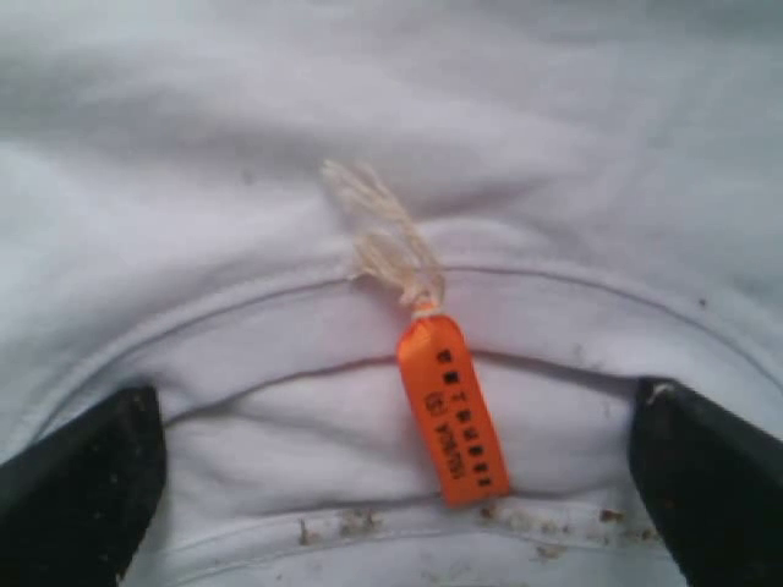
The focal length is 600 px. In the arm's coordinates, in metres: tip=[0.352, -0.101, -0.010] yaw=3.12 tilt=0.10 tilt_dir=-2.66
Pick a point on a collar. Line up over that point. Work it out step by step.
Collar: pixel (305, 330)
Going straight down, the gripper lands at: (394, 411)
Gap right in the image ≈ -0.017 m
Gap up in the image ≈ 0.018 m
Image right, in the arm's axes = (cos(yaw), sin(yaw)) = (cos(3.12), sin(3.12)) = (-1.000, 0.022)
Image up, in the arm's axes = (-sin(yaw), cos(yaw)) = (-0.022, -1.000)
Move = gap right · image right + gap up · image up = -0.017 · (-1.000, 0.022) + 0.018 · (-0.022, -1.000) = (0.017, -0.018) m
New position = tip + move = (0.352, -0.101) + (0.017, -0.018) = (0.369, -0.119) m
Distance to move = √(0.017² + (-0.018)²) = 0.025 m
Lined up before moving (within 0.02 m)? 0.025 ≥ 0.02, so no
